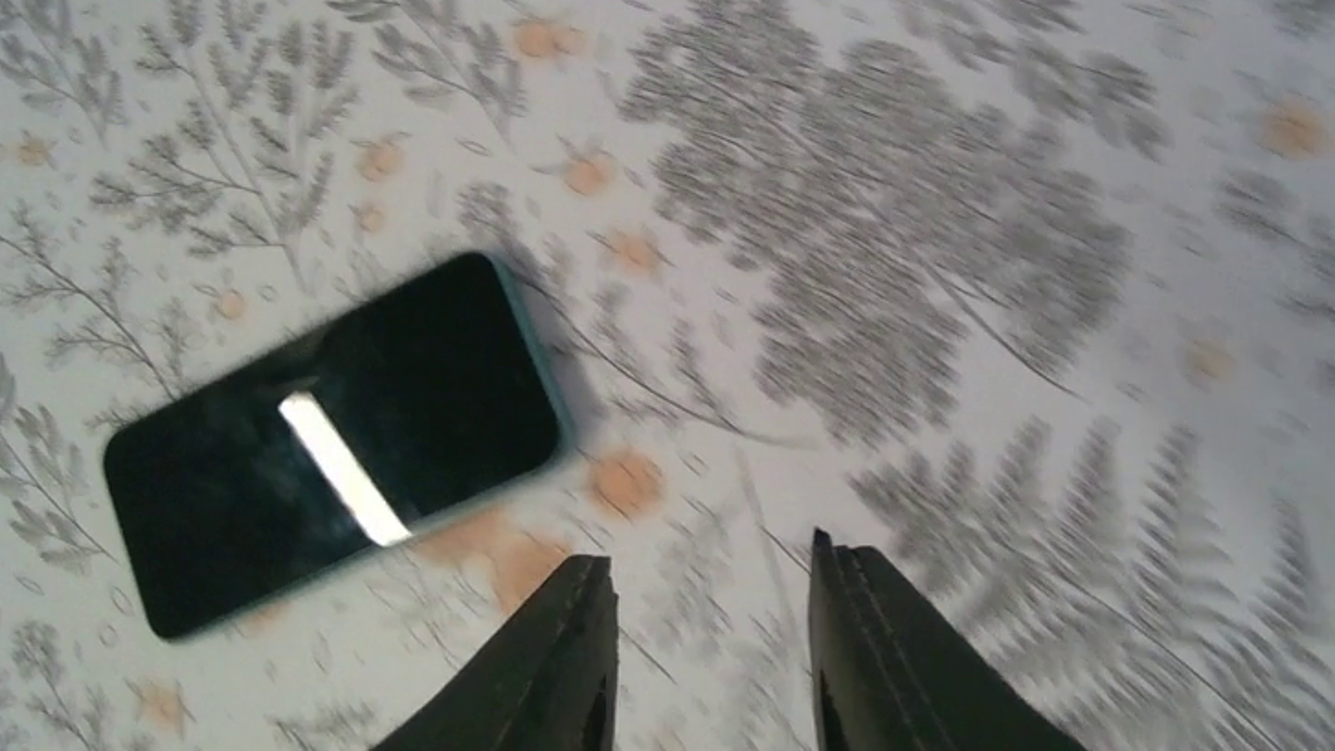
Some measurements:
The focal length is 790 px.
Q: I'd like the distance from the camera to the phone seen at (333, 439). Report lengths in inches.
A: 9.2 inches.
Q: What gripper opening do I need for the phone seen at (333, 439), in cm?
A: 6.8 centimetres.
